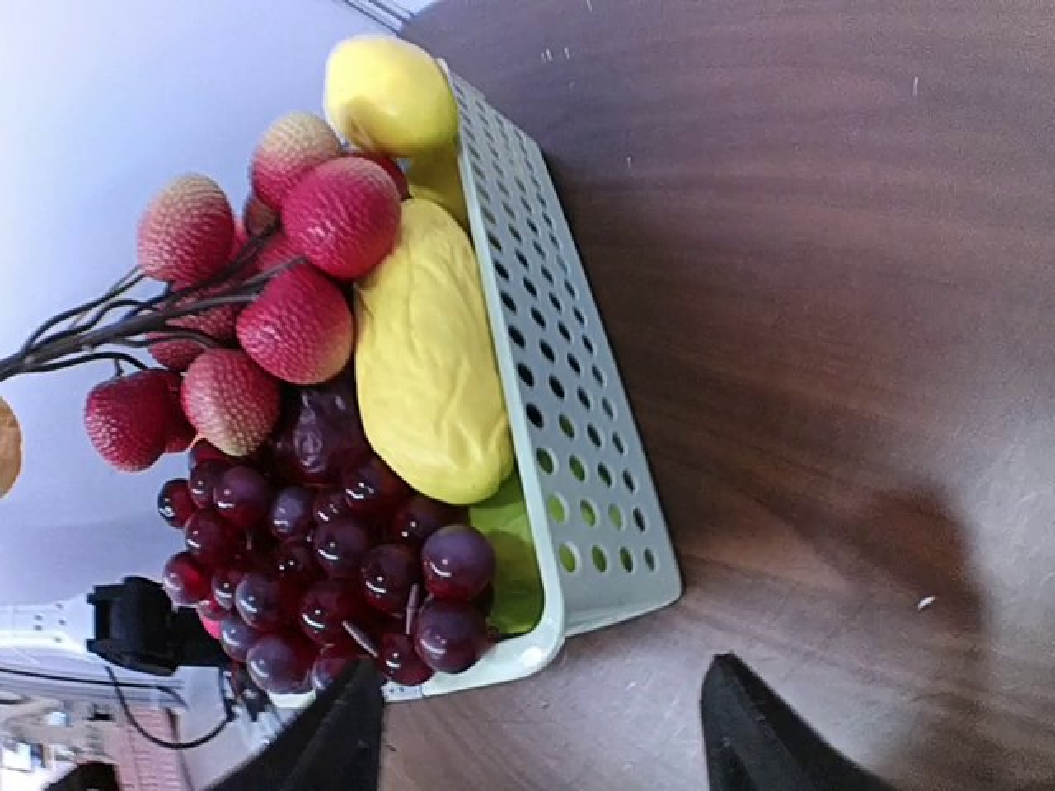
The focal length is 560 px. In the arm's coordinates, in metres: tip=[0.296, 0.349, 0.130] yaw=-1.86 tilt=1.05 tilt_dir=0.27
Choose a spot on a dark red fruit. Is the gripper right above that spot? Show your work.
Dark red fruit: at (177, 506)
Where the gripper would land: (766, 644)
Gap right in the picture ≈ -0.154 m
Gap up in the picture ≈ 0.047 m
Picture right, in the arm's axes = (cos(yaw), sin(yaw)) = (cos(-1.86), sin(-1.86)) = (-0.285, -0.958)
Picture up, in the arm's axes = (-sin(yaw), cos(yaw)) = (0.958, -0.285)
Move = gap right × picture right + gap up × picture up = -0.154 × (-0.285, -0.958) + 0.047 × (0.958, -0.285) = (0.089, 0.134) m
Goal = tip + move = (0.296, 0.349) + (0.089, 0.134) = (0.385, 0.483) m
Distance to move = √(0.089² + 0.134²) = 0.161 m
Lined up (within 0.02 m)? 0.161 ≥ 0.02, so no
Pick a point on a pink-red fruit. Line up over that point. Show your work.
Pink-red fruit: at (228, 394)
Where the gripper would land: (766, 644)
Gap right in the picture ≈ -0.106 m
Gap up in the picture ≈ 0.080 m
Picture right, in the arm's axes = (cos(yaw), sin(yaw)) = (cos(-1.86), sin(-1.86)) = (-0.285, -0.958)
Picture up, in the arm's axes = (-sin(yaw), cos(yaw)) = (0.958, -0.285)
Move = gap right × picture right + gap up × picture up = -0.106 × (-0.285, -0.958) + 0.080 × (0.958, -0.285) = (0.107, 0.079) m
Goal = tip + move = (0.296, 0.349) + (0.107, 0.079) = (0.403, 0.428) m
Distance to move = √(0.107² + 0.079²) = 0.133 m
Lined up before the move (within 0.02 m)? 0.133 ≥ 0.02, so no
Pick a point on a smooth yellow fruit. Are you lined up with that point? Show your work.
Smooth yellow fruit: at (426, 371)
Where the gripper would land: (766, 644)
Gap right in the picture ≈ -0.048 m
Gap up in the picture ≈ 0.082 m
Picture right, in the arm's axes = (cos(yaw), sin(yaw)) = (cos(-1.86), sin(-1.86)) = (-0.285, -0.958)
Picture up, in the arm's axes = (-sin(yaw), cos(yaw)) = (0.958, -0.285)
Move = gap right × picture right + gap up × picture up = -0.048 × (-0.285, -0.958) + 0.082 × (0.958, -0.285) = (0.092, 0.023) m
Goal = tip + move = (0.296, 0.349) + (0.092, 0.023) = (0.388, 0.372) m
Distance to move = √(0.092² + 0.023²) = 0.095 m
Lined up (within 0.02 m)? 0.095 ≥ 0.02, so no
